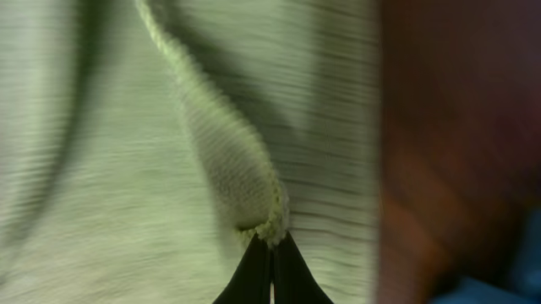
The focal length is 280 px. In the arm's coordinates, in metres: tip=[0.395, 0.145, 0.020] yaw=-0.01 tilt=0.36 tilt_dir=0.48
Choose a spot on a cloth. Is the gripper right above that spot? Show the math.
Cloth: pixel (122, 219)
Spot straight below the gripper: (245, 209)
Error right in the picture ~ -0.051 m
Error up in the picture ~ 0.000 m
Picture right, in the arm's axes = (cos(yaw), sin(yaw)) = (cos(-0.01), sin(-0.01)) = (1.000, -0.010)
Picture up, in the arm's axes = (-sin(yaw), cos(yaw)) = (0.010, 1.000)
Move = error right * picture right + error up * picture up = -0.051 * (1.000, -0.010) + 0.000 * (0.010, 1.000) = (-0.051, 0.001) m
New position = tip + move = (0.395, 0.145) + (-0.051, 0.001) = (0.344, 0.146) m
Length of the move = sqrt((-0.051)**2 + 0.001**2) = 0.051 m
Lined up (within 0.02 m)? 0.051 >= 0.02, so no
